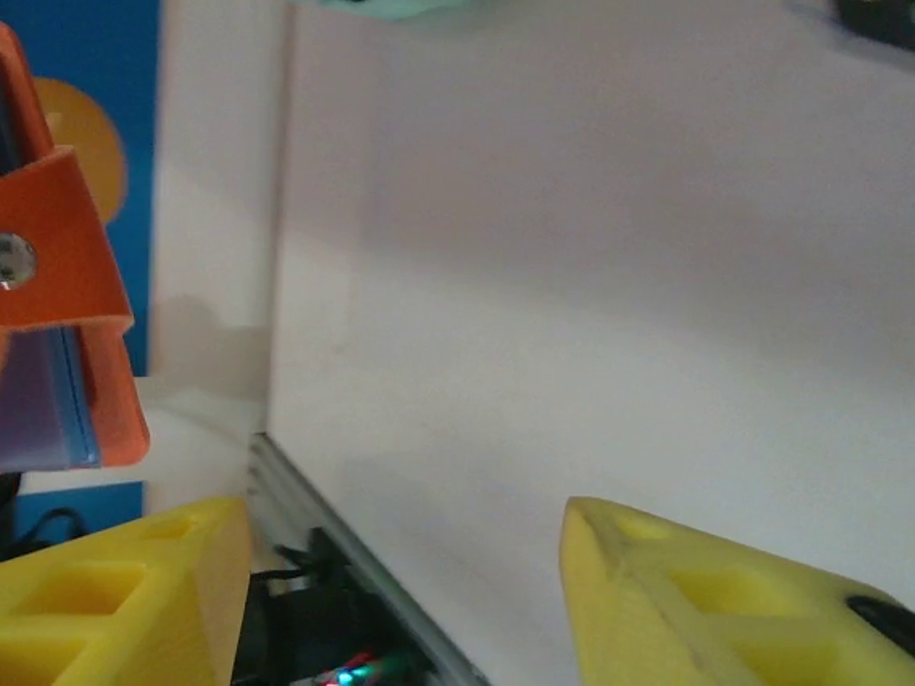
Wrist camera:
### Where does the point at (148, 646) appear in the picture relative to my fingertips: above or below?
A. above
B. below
B

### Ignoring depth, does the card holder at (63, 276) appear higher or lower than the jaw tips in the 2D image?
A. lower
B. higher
B

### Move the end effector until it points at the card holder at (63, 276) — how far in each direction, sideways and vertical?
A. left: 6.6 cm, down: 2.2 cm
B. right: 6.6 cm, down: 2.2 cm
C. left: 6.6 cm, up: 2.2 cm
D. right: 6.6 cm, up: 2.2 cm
C

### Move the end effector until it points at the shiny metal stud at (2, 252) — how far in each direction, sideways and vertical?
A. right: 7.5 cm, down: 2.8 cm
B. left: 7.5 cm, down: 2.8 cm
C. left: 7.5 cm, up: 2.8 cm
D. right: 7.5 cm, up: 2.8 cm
C

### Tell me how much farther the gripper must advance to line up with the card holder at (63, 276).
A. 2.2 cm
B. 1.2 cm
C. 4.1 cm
C

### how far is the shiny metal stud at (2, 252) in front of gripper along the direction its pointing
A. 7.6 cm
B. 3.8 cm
B

